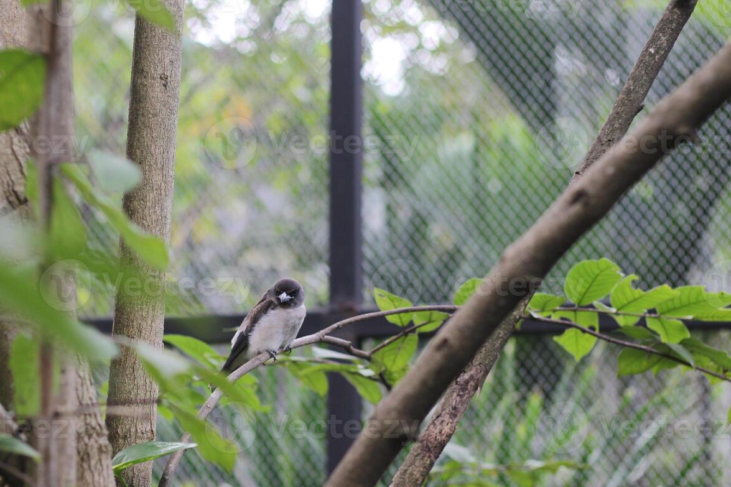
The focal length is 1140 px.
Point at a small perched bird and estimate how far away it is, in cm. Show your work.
Pixel: (269, 323)
Edges: (226, 372), (301, 285)
Span in pixels = √((301 − 226)² + (372 − 285)²) = 115 px
Real span ≈ 11.5 cm
Depth = focal length × real span ÷ span in pixels = 1140 × 11.5 ÷ 115 = 114.0 cm
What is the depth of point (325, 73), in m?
1.100
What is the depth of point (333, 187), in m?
1.072
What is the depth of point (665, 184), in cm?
108.9
